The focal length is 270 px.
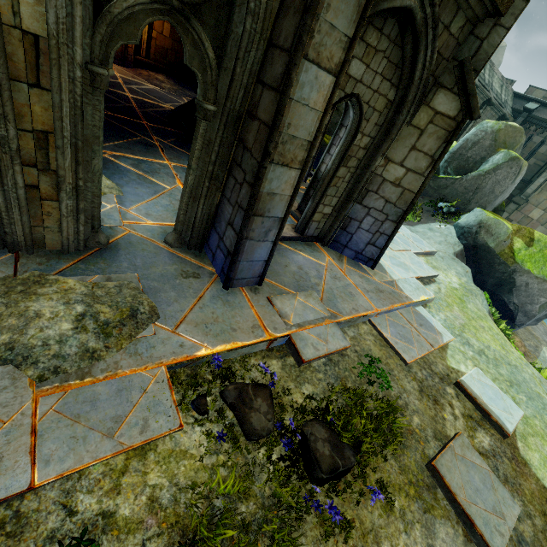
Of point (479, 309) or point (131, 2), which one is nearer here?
point (131, 2)

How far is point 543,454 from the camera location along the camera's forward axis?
4680 mm

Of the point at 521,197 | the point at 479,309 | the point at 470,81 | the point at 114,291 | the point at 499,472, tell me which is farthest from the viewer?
the point at 521,197

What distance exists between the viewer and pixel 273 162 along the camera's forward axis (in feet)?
11.1

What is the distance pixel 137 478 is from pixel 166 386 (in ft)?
2.58

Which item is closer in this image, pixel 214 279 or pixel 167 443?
pixel 167 443

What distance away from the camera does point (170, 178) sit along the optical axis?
20.9ft

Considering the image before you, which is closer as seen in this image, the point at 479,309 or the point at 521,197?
the point at 479,309

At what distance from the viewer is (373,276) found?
21.8 feet

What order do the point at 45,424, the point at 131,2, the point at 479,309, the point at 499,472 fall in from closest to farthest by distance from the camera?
the point at 45,424, the point at 131,2, the point at 499,472, the point at 479,309

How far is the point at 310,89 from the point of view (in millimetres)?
3059

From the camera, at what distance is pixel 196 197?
13.7ft

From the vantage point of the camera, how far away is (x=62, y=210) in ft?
10.5

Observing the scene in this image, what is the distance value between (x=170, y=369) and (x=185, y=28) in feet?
11.9

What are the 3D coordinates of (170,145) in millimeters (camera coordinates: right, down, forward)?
(-2960, -3672, 7859)

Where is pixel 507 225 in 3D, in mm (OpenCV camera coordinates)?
(9301, -1921, 10883)

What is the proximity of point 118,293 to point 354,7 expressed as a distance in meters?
4.10

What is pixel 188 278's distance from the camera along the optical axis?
13.6ft

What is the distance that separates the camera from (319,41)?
2.80m

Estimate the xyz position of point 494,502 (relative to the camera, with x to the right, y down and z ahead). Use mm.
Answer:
(2849, 2949, 3527)

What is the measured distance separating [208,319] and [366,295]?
358cm

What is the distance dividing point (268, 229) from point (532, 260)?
40.1 ft

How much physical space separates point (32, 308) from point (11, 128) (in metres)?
1.71
